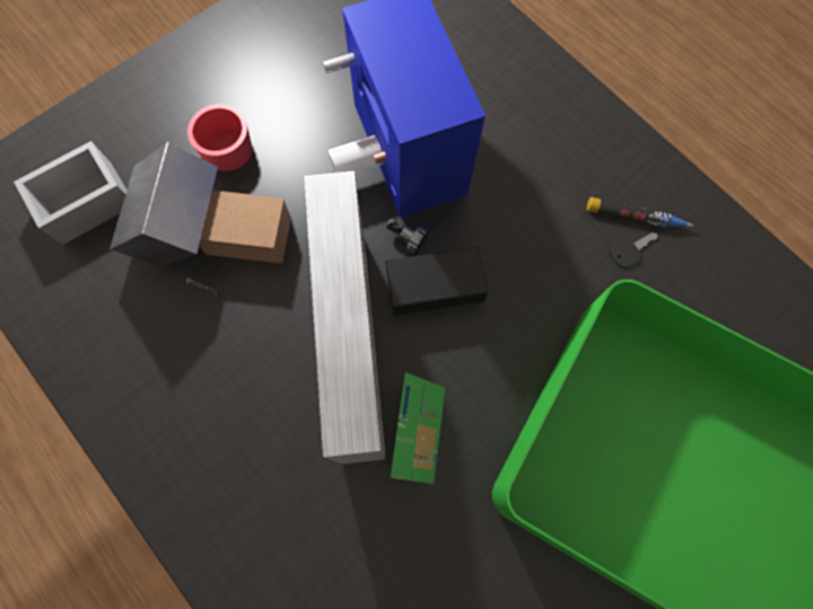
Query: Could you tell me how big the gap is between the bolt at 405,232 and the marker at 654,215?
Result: ~158 millimetres
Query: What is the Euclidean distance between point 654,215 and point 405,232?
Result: ~240 millimetres
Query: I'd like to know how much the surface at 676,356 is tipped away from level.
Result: ~0°
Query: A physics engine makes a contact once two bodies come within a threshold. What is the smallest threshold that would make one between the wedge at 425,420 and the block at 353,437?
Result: ~8 millimetres
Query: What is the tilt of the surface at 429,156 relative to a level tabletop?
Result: ~90°
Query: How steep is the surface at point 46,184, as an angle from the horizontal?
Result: ~90°
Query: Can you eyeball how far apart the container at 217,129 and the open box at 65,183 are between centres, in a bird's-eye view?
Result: ~147 millimetres
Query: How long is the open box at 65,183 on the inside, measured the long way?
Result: ~67 millimetres
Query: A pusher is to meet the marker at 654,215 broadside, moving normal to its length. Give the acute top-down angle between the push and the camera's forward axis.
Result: ~13°
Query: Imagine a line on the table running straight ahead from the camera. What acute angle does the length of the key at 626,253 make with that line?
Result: ~59°
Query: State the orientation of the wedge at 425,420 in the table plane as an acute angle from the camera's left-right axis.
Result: ~82°
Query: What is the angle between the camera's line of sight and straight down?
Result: ~17°
